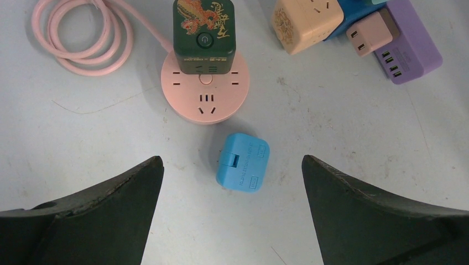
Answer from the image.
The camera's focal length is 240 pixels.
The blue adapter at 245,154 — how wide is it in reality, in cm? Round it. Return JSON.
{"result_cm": 6}
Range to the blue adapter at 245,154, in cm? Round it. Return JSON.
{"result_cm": 27}
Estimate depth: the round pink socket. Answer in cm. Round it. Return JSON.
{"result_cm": 27}
